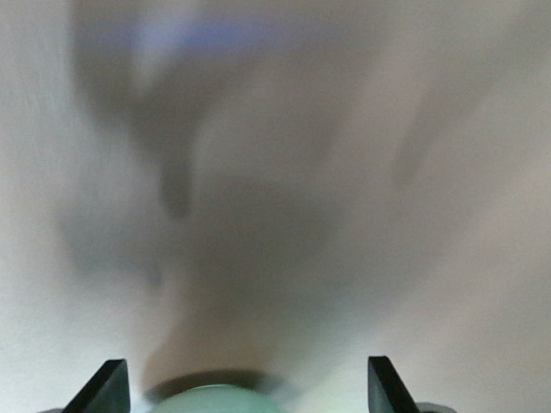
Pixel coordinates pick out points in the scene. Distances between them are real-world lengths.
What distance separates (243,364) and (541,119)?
9.10 inches

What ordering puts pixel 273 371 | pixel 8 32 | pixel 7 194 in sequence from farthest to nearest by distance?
pixel 273 371 > pixel 7 194 > pixel 8 32

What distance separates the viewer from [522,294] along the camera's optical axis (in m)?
0.27

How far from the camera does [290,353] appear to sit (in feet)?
0.93

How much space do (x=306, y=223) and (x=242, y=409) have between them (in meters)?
0.14

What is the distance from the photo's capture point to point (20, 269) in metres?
0.19

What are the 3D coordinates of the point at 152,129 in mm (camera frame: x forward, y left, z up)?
(153, 46, 29)

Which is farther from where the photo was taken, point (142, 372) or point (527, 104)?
point (142, 372)

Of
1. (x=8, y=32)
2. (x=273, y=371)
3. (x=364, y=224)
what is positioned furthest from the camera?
(x=273, y=371)

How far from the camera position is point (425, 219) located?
208mm

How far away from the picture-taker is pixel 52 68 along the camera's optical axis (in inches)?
5.25

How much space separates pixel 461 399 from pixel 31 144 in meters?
0.42

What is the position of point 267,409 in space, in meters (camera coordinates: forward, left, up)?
(0.269, 0.005, -0.137)

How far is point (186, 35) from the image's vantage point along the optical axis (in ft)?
0.43

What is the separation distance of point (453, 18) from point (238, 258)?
0.460ft

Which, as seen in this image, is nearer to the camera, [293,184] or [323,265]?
[293,184]

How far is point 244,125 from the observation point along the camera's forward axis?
157 mm

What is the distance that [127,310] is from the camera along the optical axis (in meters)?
0.22

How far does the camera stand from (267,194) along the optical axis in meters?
0.18

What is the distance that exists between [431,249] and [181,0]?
17.7 cm

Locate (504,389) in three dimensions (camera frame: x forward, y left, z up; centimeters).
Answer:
(39.2, -22.6, -18.1)

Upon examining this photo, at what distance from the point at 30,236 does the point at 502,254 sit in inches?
9.90
